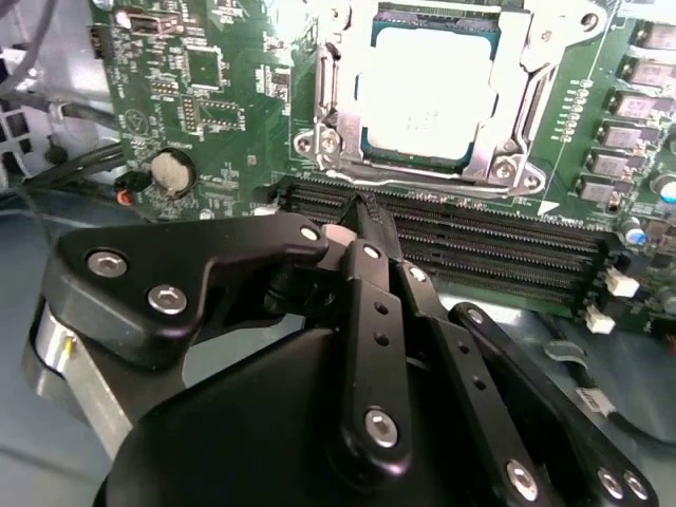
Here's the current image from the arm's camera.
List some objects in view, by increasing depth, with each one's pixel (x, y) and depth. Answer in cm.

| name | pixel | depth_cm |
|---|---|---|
| metal CPU socket bracket | [533, 39] | 13.5 |
| silver CPU processor | [447, 97] | 15.0 |
| green motherboard | [557, 114] | 15.0 |
| white plastic connector | [618, 284] | 15.8 |
| white plastic connector | [596, 321] | 16.9 |
| black cable | [579, 373] | 17.2 |
| white plastic connector | [270, 209] | 18.5 |
| black cable | [75, 110] | 22.1 |
| black cable | [21, 192] | 22.4 |
| black cable | [110, 164] | 22.8 |
| black cable | [60, 171] | 23.7 |
| black cable | [101, 192] | 24.9 |

